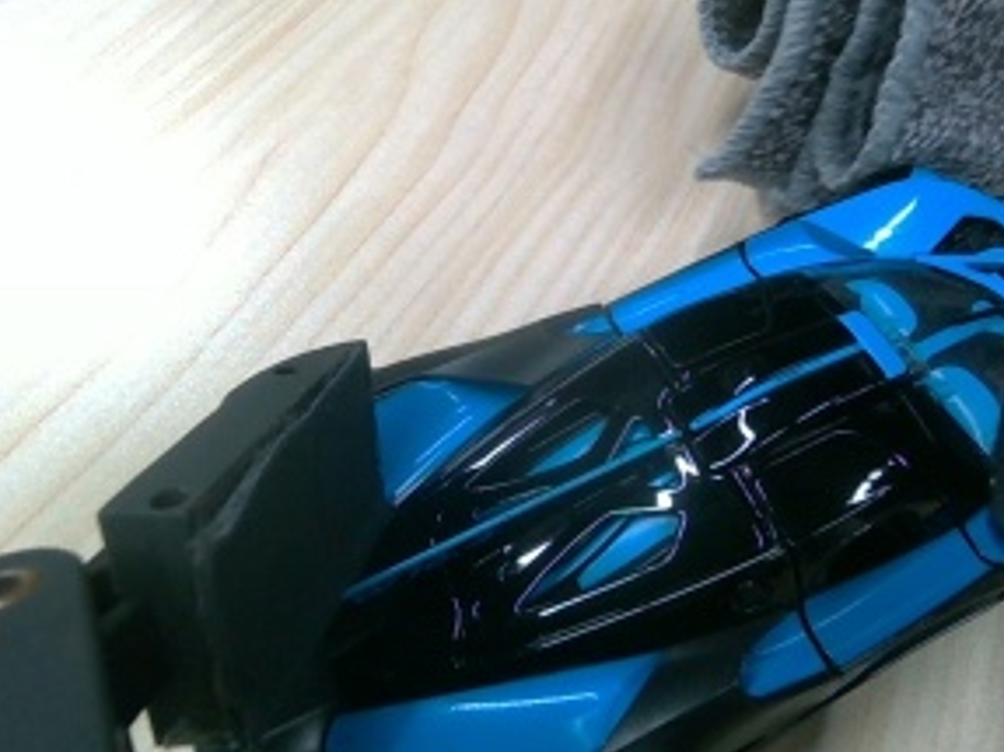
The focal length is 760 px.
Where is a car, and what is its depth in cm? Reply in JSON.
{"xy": [690, 529], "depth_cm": 8.2}
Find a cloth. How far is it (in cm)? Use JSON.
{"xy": [949, 40], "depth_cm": 13.1}
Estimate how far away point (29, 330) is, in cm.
14.5
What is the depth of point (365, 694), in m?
0.076
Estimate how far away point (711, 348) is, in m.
0.095
